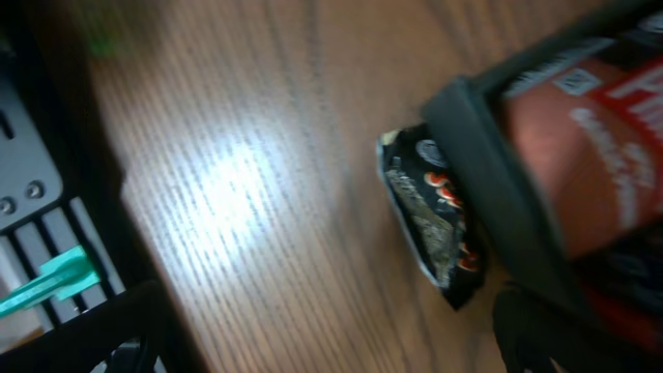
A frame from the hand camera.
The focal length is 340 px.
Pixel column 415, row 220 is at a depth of 156 millimetres.
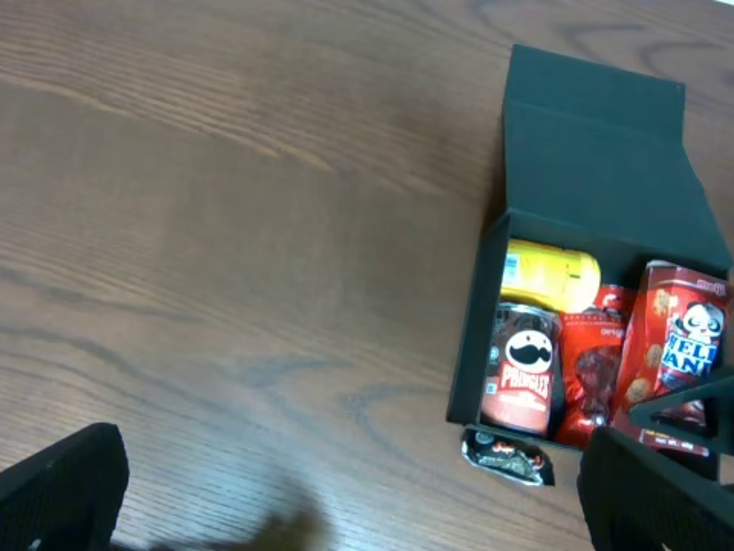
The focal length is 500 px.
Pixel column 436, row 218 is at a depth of 508 millimetres.
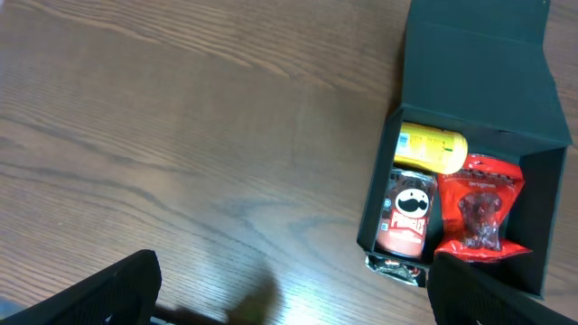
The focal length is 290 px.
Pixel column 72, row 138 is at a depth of 466 millimetres.
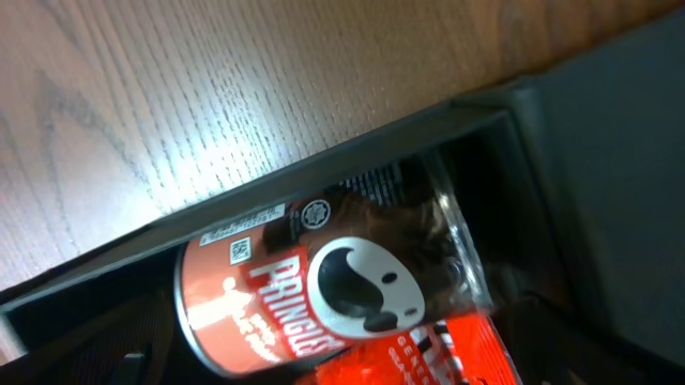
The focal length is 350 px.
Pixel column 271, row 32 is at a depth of 161 millimetres.
